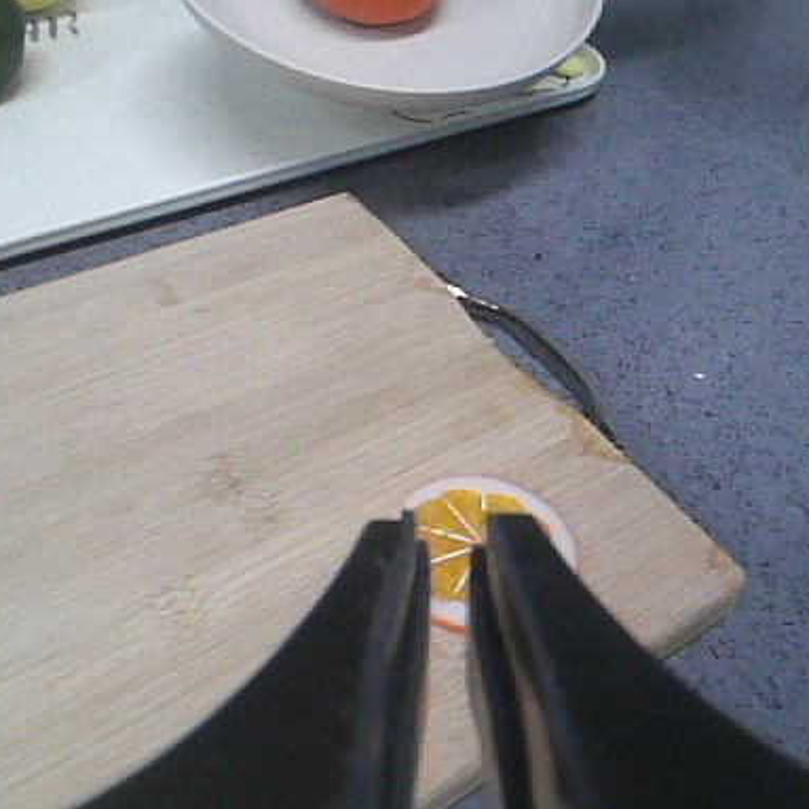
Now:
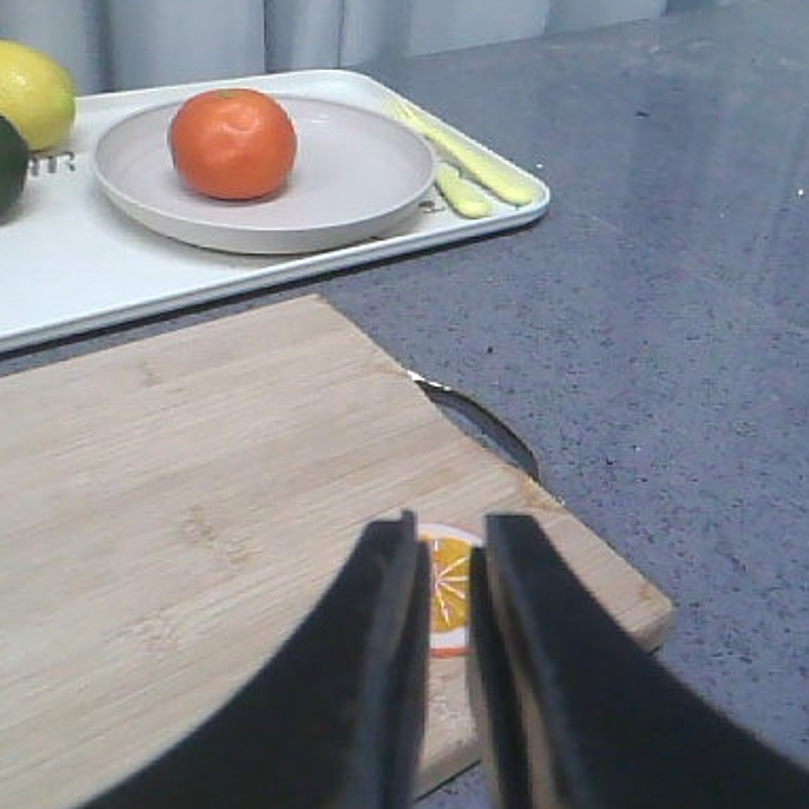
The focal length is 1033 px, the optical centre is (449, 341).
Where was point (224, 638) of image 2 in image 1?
[256, 613]
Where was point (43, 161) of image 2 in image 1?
[43, 24]
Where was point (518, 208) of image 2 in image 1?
[569, 81]
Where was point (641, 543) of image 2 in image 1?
[705, 491]
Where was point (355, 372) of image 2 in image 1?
[392, 289]
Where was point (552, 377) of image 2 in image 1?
[607, 289]
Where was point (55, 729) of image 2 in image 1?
[77, 722]
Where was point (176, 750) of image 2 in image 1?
on the gripper
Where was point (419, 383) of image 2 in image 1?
[461, 300]
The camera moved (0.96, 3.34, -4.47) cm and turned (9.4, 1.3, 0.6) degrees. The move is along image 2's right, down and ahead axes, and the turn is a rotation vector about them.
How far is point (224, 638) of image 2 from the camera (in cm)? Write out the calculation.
Match in image 1: (256, 613)
Lens distortion: small
Without the rotation = (256, 613) rotated by (-9.4, -1.3, -0.6) degrees = (223, 808)
Disparity in y = 808 - 638 = 170 px
Pixels from centre = 808 - 341 = 467 px
Depth = (focal length * move down - pixels from centre * move ahead) / disparity = (1033 * 3.34 - 467 * (-4.47)) / 170 = (3450.22 - (-2087.49)) / 170 = 5537.71 / 170 = 32.6 cm
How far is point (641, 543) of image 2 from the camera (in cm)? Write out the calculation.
Match in image 1: (705, 491)
Lens distortion: small
Without the rotation = (705, 491) rotated by (-9.4, -1.3, -0.6) degrees = (692, 666)
Disparity in y = 666 - 543 = 123 px
Pixels from centre = 666 - 341 = 325 px
Depth = (focal length * move down - pixels from centre * move ahead) / disparity = (1033 * 3.34 - 325 * (-4.47)) / 123 = (3450.22 - (-1452.75)) / 123 = 4902.97 / 123 = 39.9 cm
